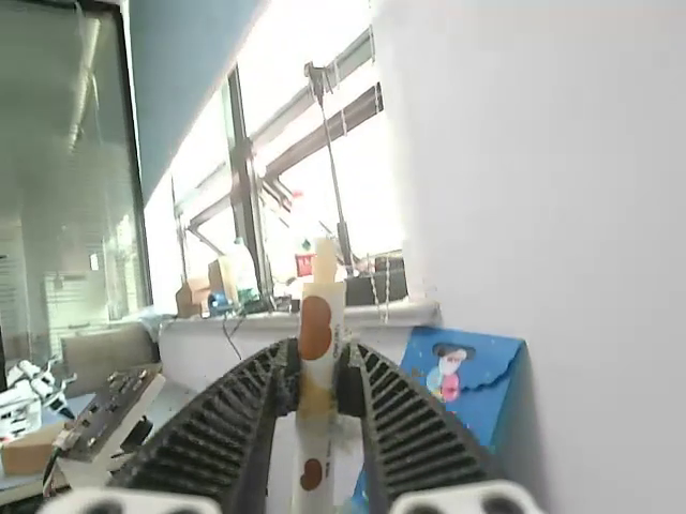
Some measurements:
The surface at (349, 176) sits 1082 millimeters from the camera.
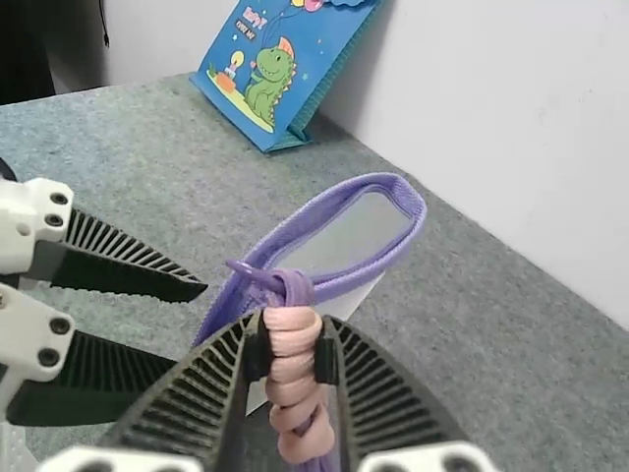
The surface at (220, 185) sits 527 millimeters from the camera.
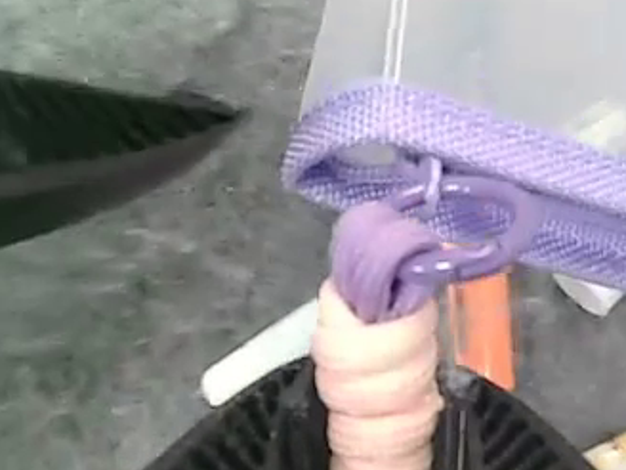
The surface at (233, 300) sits 237 millimeters from the camera.
